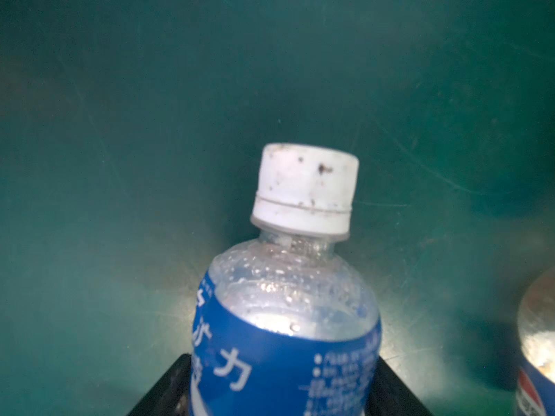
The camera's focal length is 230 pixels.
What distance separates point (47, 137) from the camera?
0.104 m from the camera.
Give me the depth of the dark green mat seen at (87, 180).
It's about 0.107 m away.
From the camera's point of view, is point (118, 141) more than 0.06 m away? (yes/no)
Yes
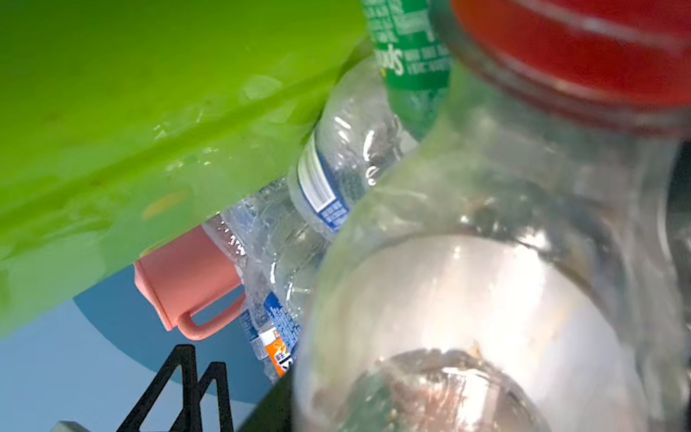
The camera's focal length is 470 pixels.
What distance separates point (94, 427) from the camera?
0.804 m from the camera.
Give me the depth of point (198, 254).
It's about 0.656 m away.
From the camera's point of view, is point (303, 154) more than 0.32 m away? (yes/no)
No
